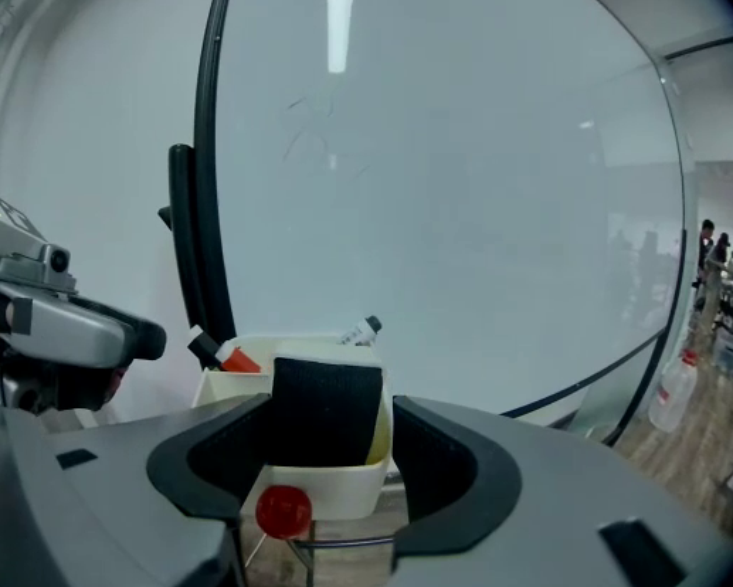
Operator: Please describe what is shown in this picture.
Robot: A gripper is positioned around a black block-shaped object at a white container holding markers, in front of a large whiteboard.
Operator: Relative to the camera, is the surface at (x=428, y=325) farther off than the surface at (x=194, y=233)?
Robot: Yes
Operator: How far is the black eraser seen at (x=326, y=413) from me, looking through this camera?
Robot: Approximately 8.5 cm
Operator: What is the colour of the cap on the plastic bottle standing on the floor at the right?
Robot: Red
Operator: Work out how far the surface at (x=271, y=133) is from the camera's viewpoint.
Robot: Approximately 13.0 cm
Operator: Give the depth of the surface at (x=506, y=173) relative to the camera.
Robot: Approximately 16.8 cm
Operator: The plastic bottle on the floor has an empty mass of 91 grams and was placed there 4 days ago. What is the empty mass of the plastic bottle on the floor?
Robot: The empty mass of the plastic bottle is 91 grams.
